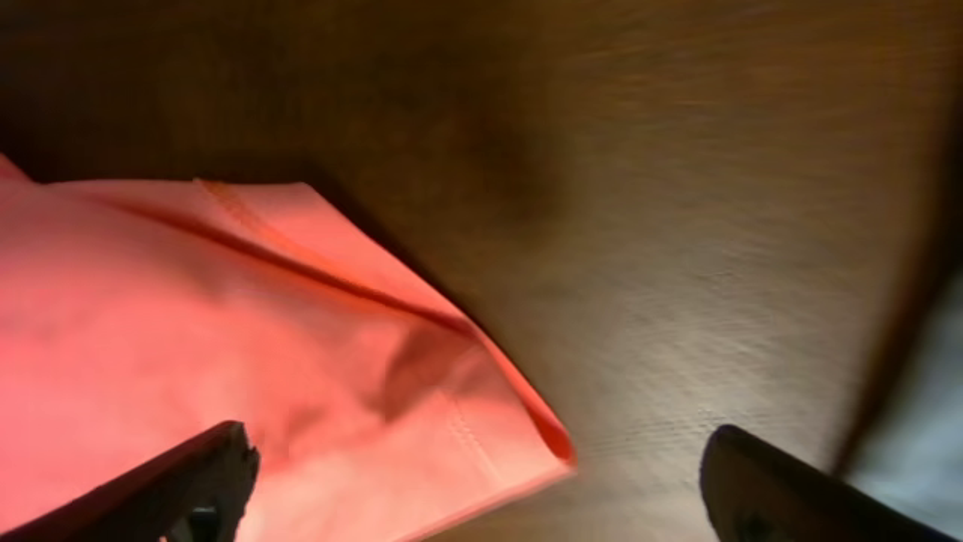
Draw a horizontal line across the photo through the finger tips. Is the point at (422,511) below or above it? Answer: below
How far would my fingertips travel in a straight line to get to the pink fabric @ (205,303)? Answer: roughly 8.9 cm
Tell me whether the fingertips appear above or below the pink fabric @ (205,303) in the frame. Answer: below
